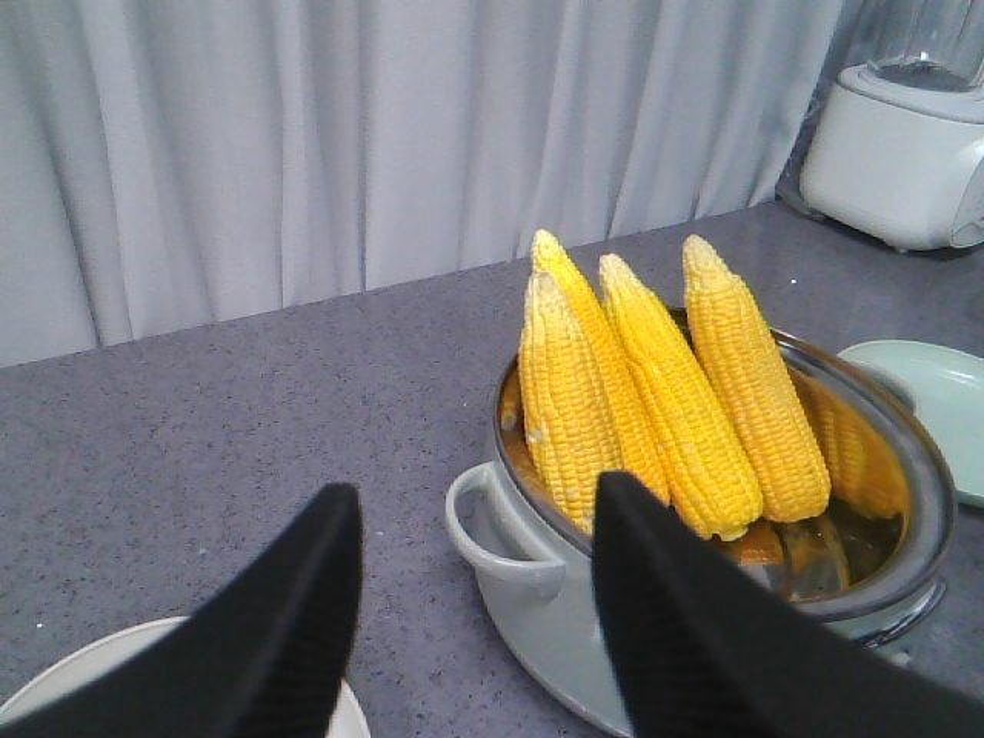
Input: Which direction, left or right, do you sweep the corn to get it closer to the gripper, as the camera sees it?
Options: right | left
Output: left
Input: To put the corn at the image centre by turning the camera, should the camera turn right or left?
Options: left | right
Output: right
